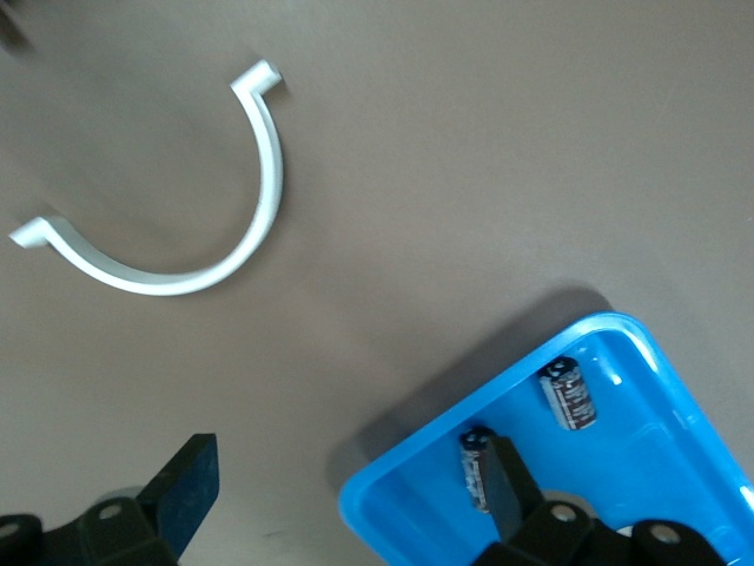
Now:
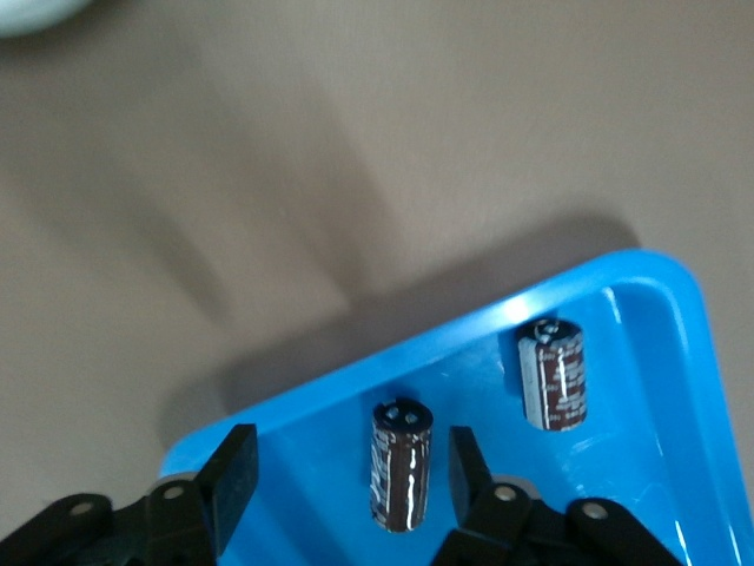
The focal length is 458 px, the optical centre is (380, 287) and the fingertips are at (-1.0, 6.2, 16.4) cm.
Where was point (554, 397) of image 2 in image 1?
[570, 409]
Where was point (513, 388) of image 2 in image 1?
[544, 408]
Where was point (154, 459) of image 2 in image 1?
[328, 500]
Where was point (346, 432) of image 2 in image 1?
[445, 456]
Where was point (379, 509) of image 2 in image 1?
[477, 501]
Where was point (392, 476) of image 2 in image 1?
[481, 478]
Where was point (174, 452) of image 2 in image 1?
[342, 493]
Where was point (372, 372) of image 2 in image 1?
[454, 418]
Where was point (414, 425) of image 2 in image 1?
[485, 443]
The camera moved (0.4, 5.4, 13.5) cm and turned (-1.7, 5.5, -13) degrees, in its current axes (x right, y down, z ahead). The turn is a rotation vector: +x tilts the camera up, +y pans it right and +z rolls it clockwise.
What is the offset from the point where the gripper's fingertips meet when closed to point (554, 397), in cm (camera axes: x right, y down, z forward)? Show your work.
Match in image 1: (570, 409)
Lens distortion: small
Corrected for the turn = (570, 409) rotated by (1.7, -5.5, 13) degrees = (490, 424)
Disparity in x = 490 - 554 = -64 px
Pixels from centre = 490 - 380 = 110 px
Depth = (focal length * move right - pixels from centre * move ahead) / disparity = (458 * 0.4 - 110 * 13.5) / (-64) = (183.2 - 1485) / (-64) = -1301.8 / (-64) = 20.3 cm
Right of the camera = (x - centre x) * depth / focal length = (554 - 380) * 20.3 / 458 = 7.7 cm
Down from the camera = (y - centre y) * depth / focal length = (397 - 287) * 20.3 / 458 = 4.9 cm
From the fingertips = (right, down, depth) - fingertips = (7.7, 4.9, 20.3) - (-1.0, 6.2, 16.4) = (8.7, -1.3, 3.9) cm
Would closing now pinch that exact spot? no
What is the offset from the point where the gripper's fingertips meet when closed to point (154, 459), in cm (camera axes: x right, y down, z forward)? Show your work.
Match in image 1: (328, 500)
Lens distortion: small
Corrected for the turn = (328, 500) rotated by (1.7, -5.5, 13) degrees = (238, 466)
Disparity in x = 238 - 154 = 84 px
Pixels from centre = 238 - 380 = -142 px
Depth = (focal length * move right - pixels from centre * move ahead) / disparity = (458 * 0.4 - (-142) * 13.5) / 84 = (183.2 - (-1917)) / 84 = 2100.2 / 84 = 25.0 cm
Right of the camera ~ -12.5 cm
Down from the camera ~ 9.4 cm
From the fingertips = (right, down, depth) - fingertips = (-12.5, 9.4, 25.0) - (-1.0, 6.2, 16.4) = (-11.5, 3.2, 8.6) cm
Would closing now pinch that exact spot? no
